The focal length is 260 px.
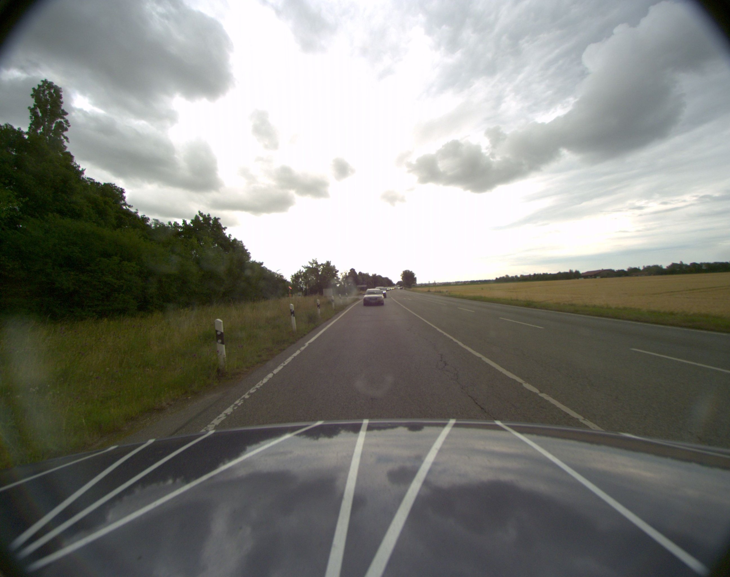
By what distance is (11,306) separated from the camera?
10008 millimetres

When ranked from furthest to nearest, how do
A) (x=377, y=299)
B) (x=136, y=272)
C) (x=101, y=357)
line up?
(x=377, y=299)
(x=136, y=272)
(x=101, y=357)

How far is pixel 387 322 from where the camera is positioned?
12.0 meters

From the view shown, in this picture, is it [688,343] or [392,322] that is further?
[392,322]

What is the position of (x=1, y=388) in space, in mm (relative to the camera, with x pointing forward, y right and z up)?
(4398, -6258, -1658)

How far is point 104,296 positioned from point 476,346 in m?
17.7

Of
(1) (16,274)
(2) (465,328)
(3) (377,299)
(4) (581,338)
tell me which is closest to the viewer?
(4) (581,338)

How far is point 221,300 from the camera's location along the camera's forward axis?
2213 cm

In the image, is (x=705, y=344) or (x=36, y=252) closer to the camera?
(x=705, y=344)

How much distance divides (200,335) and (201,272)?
1468 cm

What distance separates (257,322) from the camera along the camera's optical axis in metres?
12.2

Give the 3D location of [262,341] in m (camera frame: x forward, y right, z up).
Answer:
(8.93, -3.64, -1.72)

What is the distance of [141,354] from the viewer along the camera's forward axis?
6195 millimetres

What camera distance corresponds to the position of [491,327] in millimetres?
9871

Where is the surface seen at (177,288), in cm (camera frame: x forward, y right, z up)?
(1819, -1338, 20)

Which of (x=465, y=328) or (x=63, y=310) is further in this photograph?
(x=63, y=310)

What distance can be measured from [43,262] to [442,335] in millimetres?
17361

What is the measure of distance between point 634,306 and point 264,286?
1213 inches

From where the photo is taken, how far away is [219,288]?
22.9 metres

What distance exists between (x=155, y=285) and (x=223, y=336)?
34.6ft

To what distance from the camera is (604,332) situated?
27.2 ft

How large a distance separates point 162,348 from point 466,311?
14921 mm

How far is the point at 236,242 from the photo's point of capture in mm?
34467
